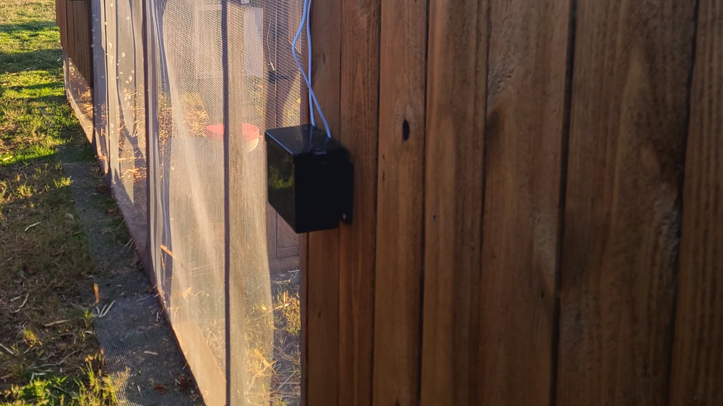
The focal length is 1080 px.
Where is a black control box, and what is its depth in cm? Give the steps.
Location: (309, 178)
Opposite edges: (287, 126), (329, 228)
Span in the image = √((329 - 287)² + (228 - 126)²) = 110 px
True span ≈ 15.7 cm
Depth = focal length × true span / span in the image = 1080 × 15.7 / 110 = 154.1 cm
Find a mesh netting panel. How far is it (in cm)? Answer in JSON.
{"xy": [123, 71], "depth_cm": 360.2}
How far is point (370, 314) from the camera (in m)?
1.495
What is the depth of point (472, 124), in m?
1.280
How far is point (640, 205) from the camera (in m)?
1.110
